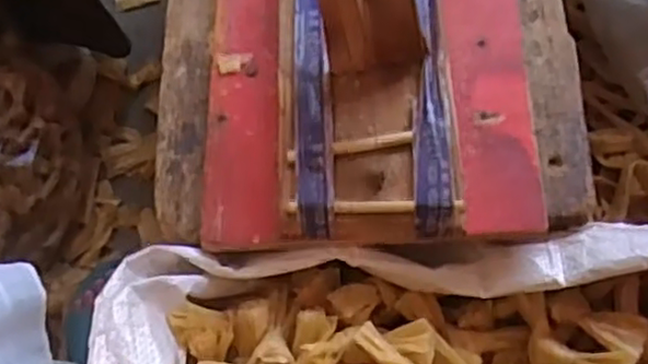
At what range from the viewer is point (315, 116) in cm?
36.6

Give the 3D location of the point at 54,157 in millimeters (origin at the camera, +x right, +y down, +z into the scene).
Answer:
(-276, -25, 781)

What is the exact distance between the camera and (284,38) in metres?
0.390

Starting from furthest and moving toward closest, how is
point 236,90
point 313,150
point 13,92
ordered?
point 13,92 > point 236,90 > point 313,150

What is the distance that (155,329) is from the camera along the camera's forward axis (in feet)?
1.123

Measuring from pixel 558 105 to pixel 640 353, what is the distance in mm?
132

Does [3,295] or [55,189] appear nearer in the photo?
[3,295]

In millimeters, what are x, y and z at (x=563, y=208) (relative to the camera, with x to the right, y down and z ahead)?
(119, 13, 374)

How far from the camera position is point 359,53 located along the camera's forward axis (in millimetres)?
367

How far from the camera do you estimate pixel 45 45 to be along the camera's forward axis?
0.849 m

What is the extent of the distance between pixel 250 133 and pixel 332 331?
0.109 meters

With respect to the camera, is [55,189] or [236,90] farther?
[55,189]

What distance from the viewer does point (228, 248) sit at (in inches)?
14.58

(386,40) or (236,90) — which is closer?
(386,40)

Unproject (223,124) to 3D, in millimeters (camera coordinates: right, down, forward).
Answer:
(-52, -30, 395)

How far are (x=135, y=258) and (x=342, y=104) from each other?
125 mm

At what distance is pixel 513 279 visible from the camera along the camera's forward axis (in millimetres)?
373

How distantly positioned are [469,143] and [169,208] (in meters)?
0.157

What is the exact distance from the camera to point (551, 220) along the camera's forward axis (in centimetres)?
37.1

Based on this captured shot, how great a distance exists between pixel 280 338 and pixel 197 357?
40 mm

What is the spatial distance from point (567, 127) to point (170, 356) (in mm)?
228

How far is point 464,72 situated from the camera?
394 mm

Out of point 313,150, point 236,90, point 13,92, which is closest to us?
point 313,150
